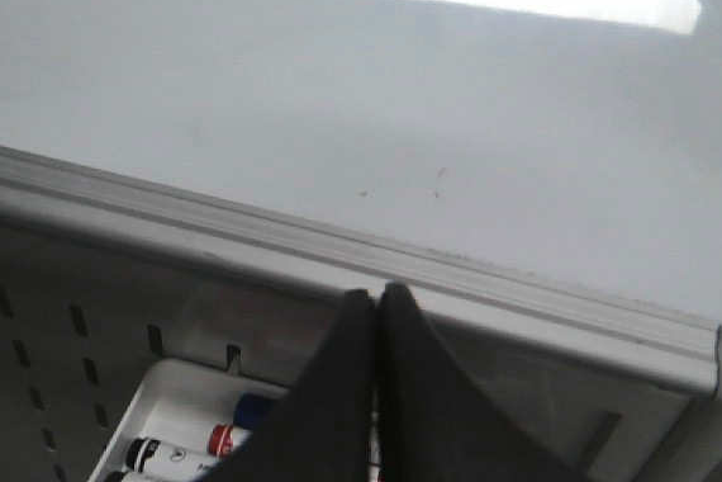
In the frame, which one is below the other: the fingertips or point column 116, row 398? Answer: point column 116, row 398
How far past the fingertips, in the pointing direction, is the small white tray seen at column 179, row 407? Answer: ~13.9 cm
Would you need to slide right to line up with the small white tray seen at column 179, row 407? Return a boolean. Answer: false
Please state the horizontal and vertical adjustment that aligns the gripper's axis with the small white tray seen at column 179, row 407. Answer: left: 9.3 cm, then down: 14.0 cm
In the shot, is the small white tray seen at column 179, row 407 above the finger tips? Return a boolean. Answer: false
